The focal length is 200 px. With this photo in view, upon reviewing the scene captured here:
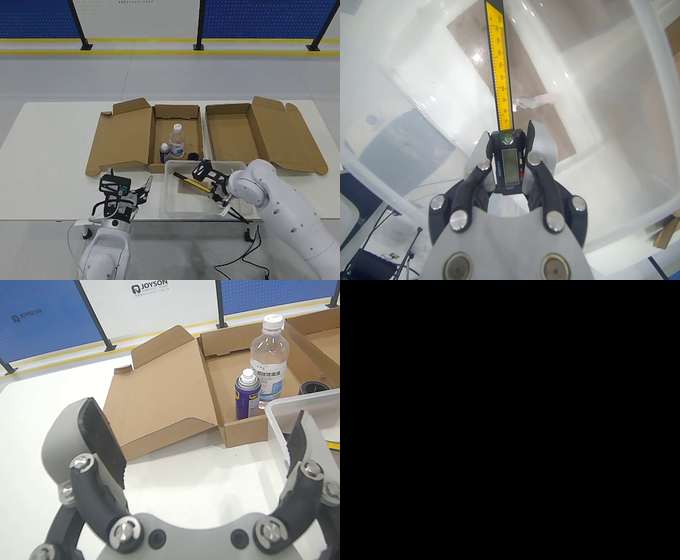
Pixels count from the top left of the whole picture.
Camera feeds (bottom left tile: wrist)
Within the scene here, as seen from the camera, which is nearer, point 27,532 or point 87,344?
point 27,532

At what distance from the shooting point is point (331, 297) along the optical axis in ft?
6.60

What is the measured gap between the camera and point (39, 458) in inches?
18.52

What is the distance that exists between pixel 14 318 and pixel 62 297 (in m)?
0.68

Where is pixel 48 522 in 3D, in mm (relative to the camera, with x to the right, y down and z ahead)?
(-207, 174, 368)

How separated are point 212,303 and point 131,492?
95.76 inches

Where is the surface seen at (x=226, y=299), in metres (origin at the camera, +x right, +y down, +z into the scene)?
(0.659, -1.432, 2.135)

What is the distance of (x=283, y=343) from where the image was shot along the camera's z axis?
28.7 cm

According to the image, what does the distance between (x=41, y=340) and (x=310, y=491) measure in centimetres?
319.1

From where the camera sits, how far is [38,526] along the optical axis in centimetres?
36.9

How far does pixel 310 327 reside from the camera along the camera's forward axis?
1.602 feet

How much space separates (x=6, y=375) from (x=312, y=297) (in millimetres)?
4159

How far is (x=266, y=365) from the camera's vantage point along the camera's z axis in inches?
12.01

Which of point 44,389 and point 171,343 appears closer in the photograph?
point 171,343

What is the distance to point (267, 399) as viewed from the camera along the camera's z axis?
358 millimetres

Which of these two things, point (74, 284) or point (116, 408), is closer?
point (116, 408)

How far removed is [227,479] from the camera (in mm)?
326
